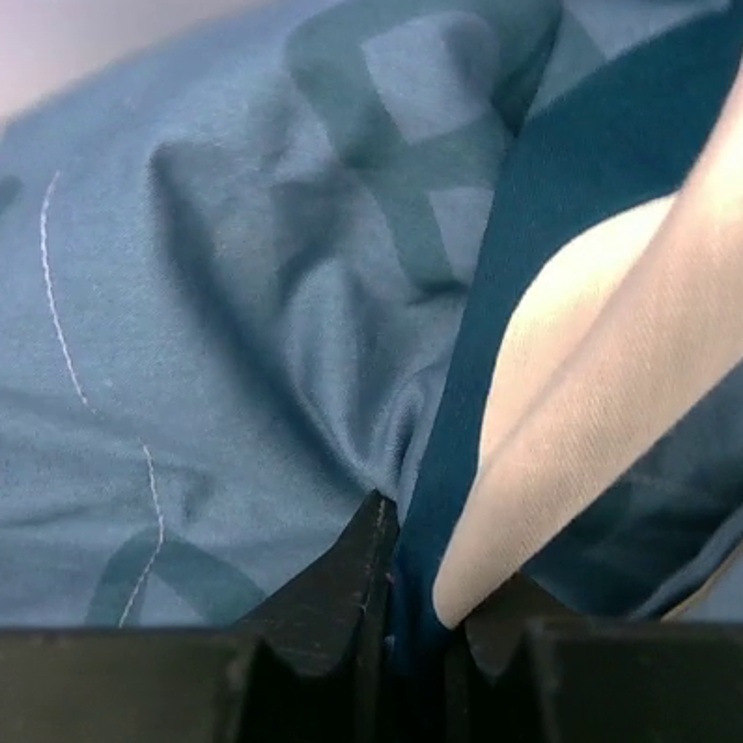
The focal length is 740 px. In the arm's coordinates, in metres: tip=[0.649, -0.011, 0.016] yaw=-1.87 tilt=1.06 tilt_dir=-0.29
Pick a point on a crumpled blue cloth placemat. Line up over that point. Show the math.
Crumpled blue cloth placemat: pixel (182, 316)
Spot straight below the gripper: (417, 509)
Error right in the picture ≈ -0.046 m
Error up in the picture ≈ 0.038 m
Picture right, in the arm's axes = (cos(yaw), sin(yaw)) = (cos(-1.87), sin(-1.87)) = (-0.295, -0.956)
Picture up, in the arm's axes = (-sin(yaw), cos(yaw)) = (0.956, -0.295)
Move = error right × picture right + error up × picture up = -0.046 × (-0.295, -0.956) + 0.038 × (0.956, -0.295) = (0.050, 0.033) m
New position = tip + move = (0.649, -0.011) + (0.050, 0.033) = (0.699, 0.022) m
Distance to move = √(0.050² + 0.033²) = 0.060 m
Already lined up (within 0.02 m)? 0.060 ≥ 0.02, so no
